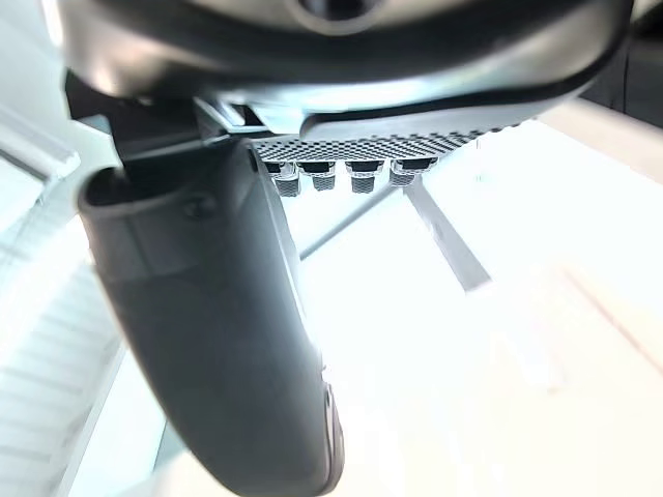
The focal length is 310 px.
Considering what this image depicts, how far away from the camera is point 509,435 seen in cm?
69.1

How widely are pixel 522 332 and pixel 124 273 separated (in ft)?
2.945

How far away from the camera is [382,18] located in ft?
0.131

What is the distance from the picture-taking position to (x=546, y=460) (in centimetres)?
62.8

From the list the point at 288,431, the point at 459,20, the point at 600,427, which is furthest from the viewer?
the point at 600,427

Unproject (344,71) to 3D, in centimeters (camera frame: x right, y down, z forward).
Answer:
(0.1, -2.5, 4.4)

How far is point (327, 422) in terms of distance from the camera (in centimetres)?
7.5

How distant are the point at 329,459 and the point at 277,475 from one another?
15 mm

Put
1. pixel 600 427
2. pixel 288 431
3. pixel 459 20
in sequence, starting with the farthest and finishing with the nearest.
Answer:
pixel 600 427
pixel 288 431
pixel 459 20

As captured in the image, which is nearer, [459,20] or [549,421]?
[459,20]

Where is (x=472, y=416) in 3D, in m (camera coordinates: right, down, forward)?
(0.322, 0.391, 0.756)

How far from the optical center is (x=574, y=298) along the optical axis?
74.6 cm

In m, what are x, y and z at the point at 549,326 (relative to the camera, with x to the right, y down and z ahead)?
(0.503, 0.174, 0.752)

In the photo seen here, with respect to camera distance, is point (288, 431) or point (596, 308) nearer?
point (288, 431)

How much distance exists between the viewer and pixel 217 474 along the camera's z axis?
0.203 feet

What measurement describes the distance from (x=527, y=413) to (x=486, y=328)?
0.215 metres

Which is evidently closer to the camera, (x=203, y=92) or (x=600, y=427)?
(x=203, y=92)

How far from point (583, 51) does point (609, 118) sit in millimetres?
340

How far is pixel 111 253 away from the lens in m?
0.046

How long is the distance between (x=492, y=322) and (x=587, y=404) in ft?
0.849

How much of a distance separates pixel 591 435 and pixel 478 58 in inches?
32.33

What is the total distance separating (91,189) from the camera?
0.047m

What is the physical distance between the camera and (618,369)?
2.054 feet
